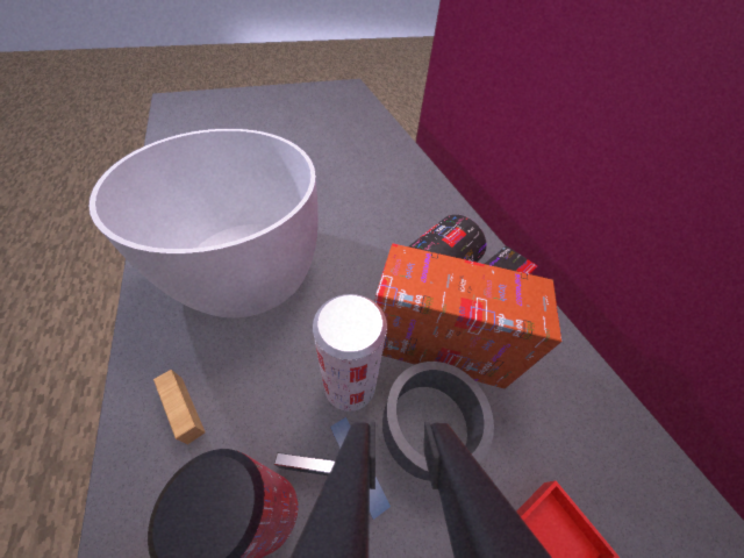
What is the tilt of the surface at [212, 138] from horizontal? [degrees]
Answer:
90
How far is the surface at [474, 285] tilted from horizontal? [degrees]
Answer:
0
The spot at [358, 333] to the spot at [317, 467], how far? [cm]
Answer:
13.0
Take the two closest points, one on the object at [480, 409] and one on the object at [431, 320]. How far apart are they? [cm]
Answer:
1.2
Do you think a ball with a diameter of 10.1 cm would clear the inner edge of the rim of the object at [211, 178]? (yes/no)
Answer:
yes
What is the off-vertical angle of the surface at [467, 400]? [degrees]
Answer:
0
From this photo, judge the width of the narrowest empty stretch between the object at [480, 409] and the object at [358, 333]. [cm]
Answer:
1.5
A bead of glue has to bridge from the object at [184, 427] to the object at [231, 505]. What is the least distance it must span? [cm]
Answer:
6.4
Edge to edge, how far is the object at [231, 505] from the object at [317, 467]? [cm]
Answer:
0.5
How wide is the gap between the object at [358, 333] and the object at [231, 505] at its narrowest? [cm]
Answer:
7.1
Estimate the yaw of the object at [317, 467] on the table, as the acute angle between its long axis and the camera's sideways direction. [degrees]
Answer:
7
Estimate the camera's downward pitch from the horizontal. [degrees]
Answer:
52
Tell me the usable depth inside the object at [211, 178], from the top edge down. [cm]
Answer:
13.1
